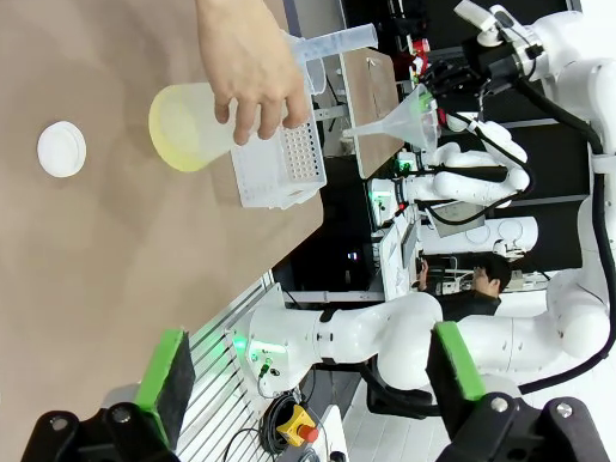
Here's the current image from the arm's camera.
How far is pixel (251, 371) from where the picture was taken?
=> 879 mm
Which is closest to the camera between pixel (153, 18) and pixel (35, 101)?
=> pixel (35, 101)
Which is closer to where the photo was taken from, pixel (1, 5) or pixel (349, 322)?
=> pixel (1, 5)
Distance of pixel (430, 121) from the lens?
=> 608 mm
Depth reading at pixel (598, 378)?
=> 2714 mm
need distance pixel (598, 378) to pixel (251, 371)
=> 3130 mm
